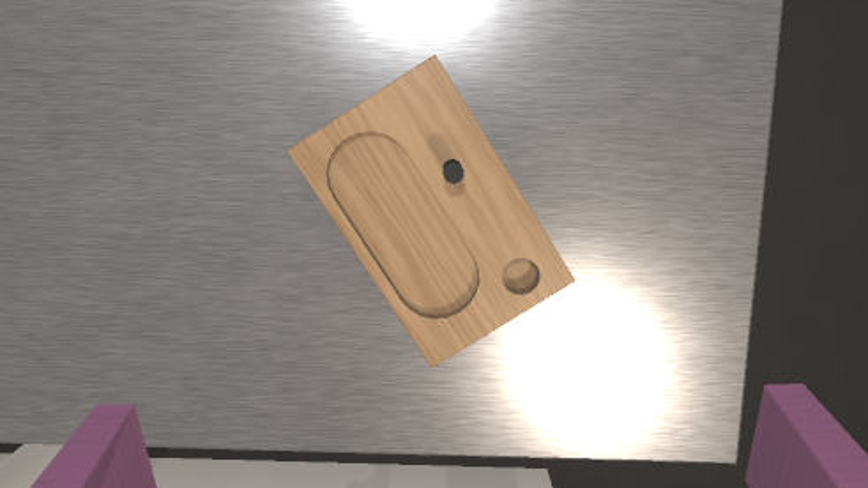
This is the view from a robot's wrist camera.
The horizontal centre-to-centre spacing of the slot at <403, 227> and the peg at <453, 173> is 3cm.
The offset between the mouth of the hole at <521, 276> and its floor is 1cm.
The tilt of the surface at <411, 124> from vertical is 90 degrees.
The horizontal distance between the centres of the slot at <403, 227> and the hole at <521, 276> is 6cm.
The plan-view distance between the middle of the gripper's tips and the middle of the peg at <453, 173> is 3cm.
